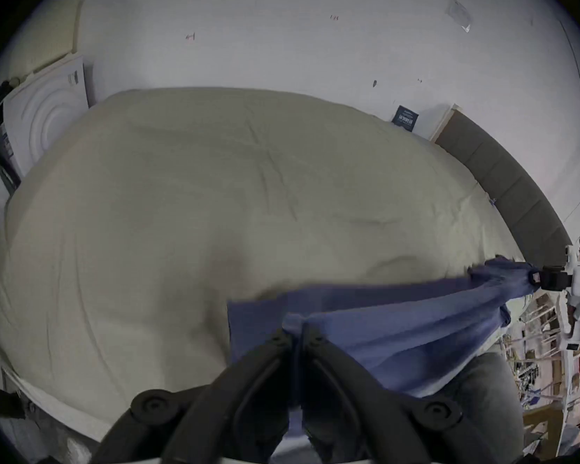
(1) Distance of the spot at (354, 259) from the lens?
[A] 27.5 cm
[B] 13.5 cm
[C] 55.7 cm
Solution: A
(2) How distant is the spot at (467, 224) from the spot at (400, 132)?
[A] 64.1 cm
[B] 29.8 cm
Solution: A
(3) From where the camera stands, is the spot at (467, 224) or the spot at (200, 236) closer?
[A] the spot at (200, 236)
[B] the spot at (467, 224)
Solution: A
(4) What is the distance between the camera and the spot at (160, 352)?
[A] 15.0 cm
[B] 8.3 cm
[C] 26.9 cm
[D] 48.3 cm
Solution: A
